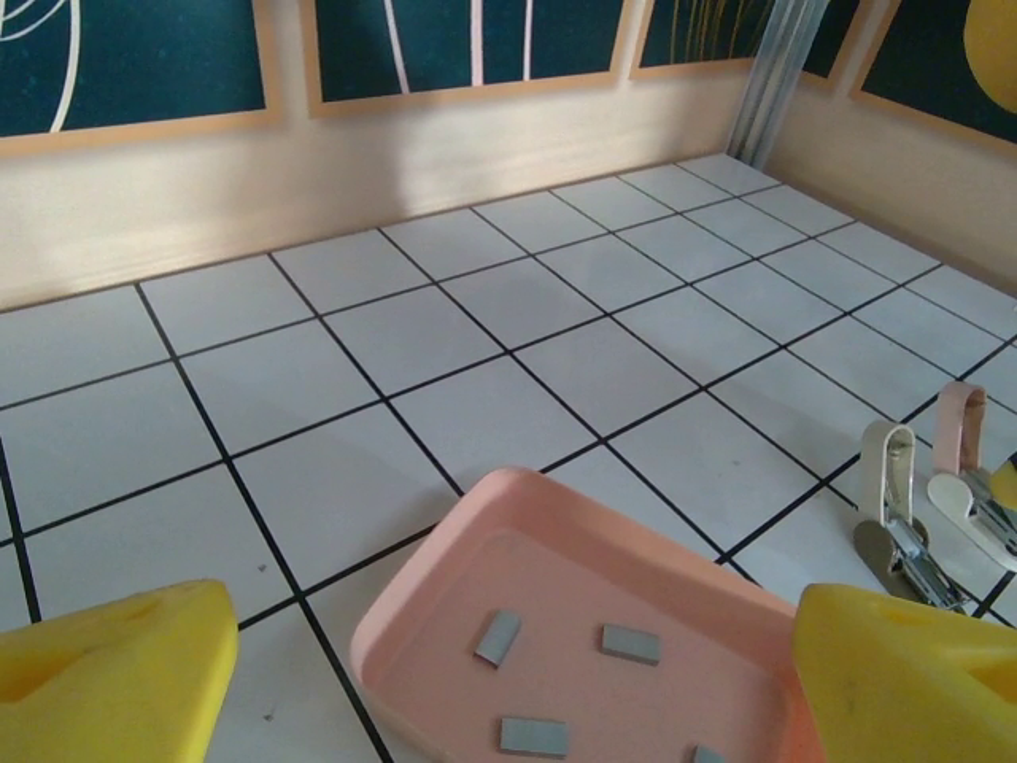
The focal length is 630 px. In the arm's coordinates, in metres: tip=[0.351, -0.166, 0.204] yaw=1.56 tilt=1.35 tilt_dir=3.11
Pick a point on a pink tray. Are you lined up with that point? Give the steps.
Pink tray: at (417, 612)
Where the gripper would land if lowered vertically: below the picture
Gap right in the picture ~ -0.023 m
Gap up in the picture ~ 0.108 m
Picture right, in the arm's axes = (cos(yaw), sin(yaw)) = (cos(1.56), sin(1.56)) = (0.011, 1.000)
Picture up, in the arm's axes = (-sin(yaw), cos(yaw)) = (-1.000, 0.011)
Move = gap right * picture right + gap up * picture up = -0.023 * (0.011, 1.000) + 0.108 * (-1.000, 0.011) = (-0.108, -0.022) m
Goal = tip + move = (0.351, -0.166) + (-0.108, -0.022) = (0.243, -0.188) m
Distance to move = sqrt((-0.108)**2 + (-0.022)**2) = 0.110 m
Lined up (within 0.02 m)? 0.110 >= 0.02, so no
